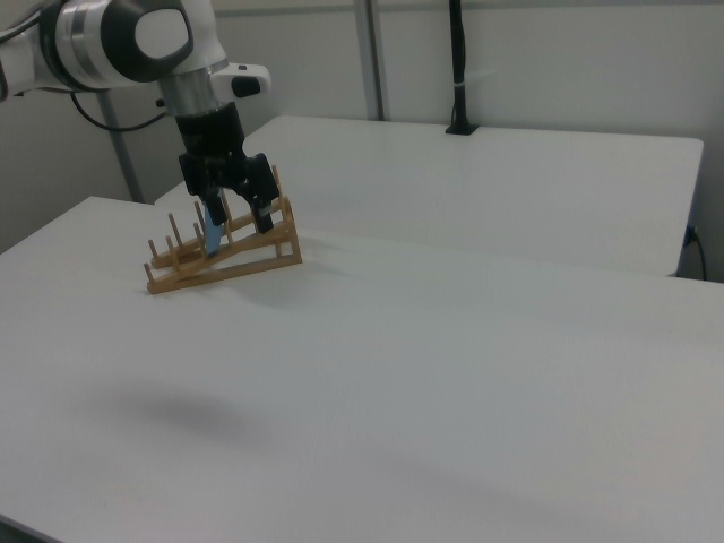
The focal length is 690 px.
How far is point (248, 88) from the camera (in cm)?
81.4
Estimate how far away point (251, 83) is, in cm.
81.2
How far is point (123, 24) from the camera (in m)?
0.69
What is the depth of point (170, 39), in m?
0.72
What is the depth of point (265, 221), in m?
0.88
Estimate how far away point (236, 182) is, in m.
0.86
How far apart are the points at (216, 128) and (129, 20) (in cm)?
17.0
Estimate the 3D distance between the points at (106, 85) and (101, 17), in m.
0.08
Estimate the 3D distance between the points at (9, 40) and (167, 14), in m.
0.16
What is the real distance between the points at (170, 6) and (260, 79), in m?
0.13
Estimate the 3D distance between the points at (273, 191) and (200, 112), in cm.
12.8
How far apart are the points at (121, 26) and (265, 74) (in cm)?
18.2
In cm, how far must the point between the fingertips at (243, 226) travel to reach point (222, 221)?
4.4
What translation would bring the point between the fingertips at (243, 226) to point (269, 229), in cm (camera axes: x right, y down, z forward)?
3.9, 0.5, -2.9
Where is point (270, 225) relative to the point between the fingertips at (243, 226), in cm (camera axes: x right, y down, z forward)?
4.1, 0.1, -3.7
